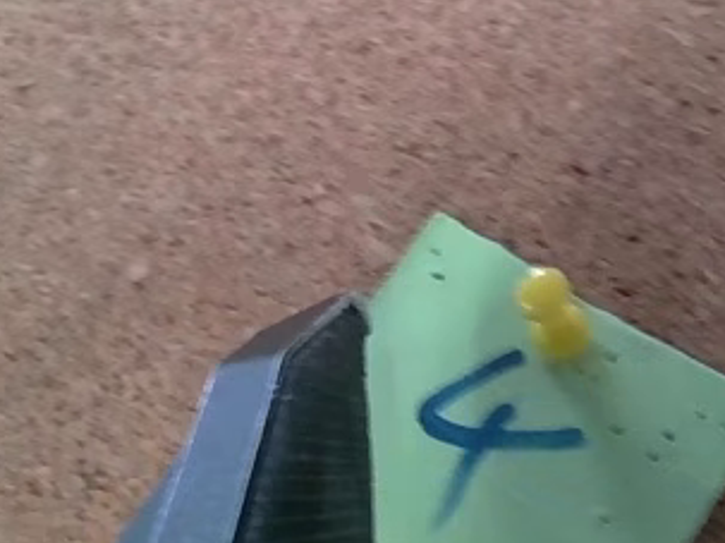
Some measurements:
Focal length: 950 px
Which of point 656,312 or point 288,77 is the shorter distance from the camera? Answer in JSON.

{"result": "point 656,312"}

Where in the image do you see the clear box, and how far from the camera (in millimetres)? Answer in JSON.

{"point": null, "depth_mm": null}

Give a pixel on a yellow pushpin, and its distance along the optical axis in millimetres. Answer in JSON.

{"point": [546, 312], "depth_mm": 124}

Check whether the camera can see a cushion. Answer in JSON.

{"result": false}

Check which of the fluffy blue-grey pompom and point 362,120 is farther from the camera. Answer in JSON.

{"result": null}

